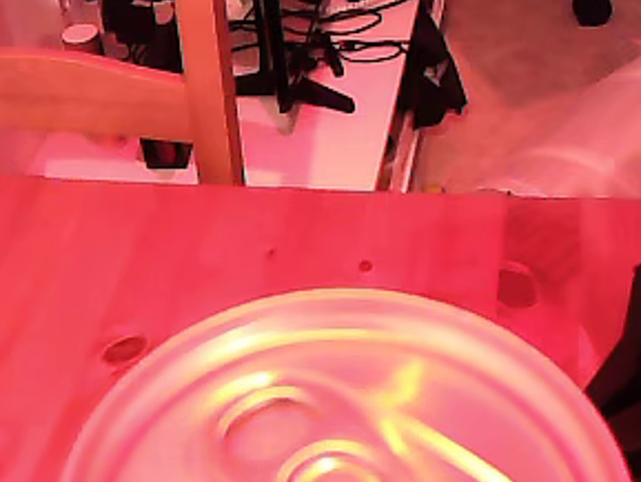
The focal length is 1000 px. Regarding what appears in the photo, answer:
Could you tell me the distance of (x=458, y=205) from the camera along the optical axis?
65.9 cm

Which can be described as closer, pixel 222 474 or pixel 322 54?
pixel 222 474

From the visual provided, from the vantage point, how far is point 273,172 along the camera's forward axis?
4.154 ft

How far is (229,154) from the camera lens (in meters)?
0.768

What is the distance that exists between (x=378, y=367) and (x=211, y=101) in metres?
0.664

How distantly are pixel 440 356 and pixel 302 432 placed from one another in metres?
0.018

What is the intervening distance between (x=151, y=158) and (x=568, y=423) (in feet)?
3.794

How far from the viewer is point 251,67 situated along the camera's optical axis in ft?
4.456

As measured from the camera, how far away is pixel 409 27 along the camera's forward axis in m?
1.499

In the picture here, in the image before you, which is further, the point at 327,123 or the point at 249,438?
the point at 327,123

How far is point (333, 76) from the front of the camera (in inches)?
55.38

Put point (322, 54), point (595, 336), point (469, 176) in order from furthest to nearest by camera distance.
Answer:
point (469, 176), point (322, 54), point (595, 336)

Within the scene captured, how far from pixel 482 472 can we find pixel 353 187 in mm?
1150

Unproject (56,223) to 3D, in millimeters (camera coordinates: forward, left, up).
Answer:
(682, 178, 12)

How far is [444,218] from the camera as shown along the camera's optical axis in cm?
64.9

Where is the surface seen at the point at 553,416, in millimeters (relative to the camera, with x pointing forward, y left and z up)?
(98, -23, -17)

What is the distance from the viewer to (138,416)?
100 mm

